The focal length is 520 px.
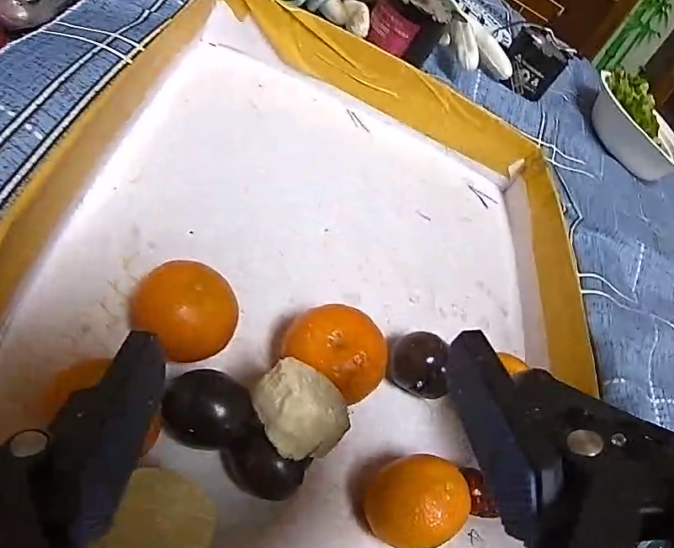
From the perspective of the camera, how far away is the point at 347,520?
16.7 centimetres

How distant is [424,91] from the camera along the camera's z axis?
0.29 metres

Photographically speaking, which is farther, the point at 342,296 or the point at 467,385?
the point at 342,296

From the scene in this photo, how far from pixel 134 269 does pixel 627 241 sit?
381 mm

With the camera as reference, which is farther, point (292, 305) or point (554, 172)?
point (554, 172)

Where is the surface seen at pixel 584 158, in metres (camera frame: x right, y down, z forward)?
(0.234, -0.101, 0.438)

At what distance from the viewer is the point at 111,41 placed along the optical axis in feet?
0.74

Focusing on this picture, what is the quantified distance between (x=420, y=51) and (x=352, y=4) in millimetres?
63

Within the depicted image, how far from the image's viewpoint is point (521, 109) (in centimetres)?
42.2

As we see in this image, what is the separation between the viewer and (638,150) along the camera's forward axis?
463mm

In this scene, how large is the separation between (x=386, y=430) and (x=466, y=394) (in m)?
0.09

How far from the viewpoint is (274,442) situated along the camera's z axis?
143mm

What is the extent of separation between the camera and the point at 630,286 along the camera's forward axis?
35.0 cm

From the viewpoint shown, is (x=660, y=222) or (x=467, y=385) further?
(x=660, y=222)

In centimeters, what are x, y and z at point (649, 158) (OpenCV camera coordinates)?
(33.3, -11.0, 46.6)

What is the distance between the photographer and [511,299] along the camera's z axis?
0.906 feet

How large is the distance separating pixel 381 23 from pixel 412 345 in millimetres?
257
